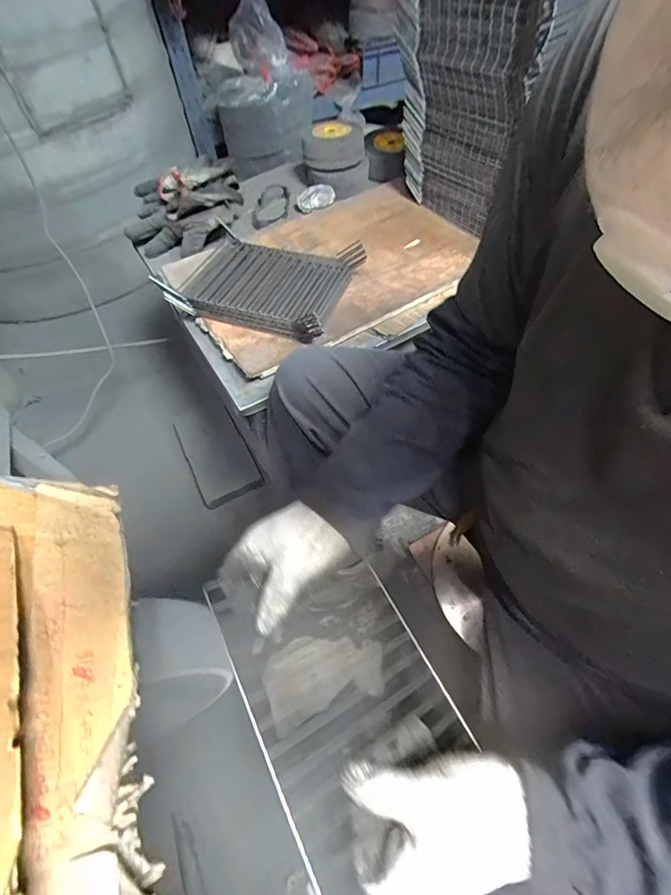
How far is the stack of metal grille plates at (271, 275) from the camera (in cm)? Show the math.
Opposite edges: (150, 273), (339, 300)
Actual size ~ 34.3 cm
Size in pixels = sqrt((339 - 150)**2 + (300 - 273)**2) = 191 px
Focal length ~ 420 px
Depth = focal length * actual size / size in pixels = 420 * 34.3 / 191 = 75.4 cm
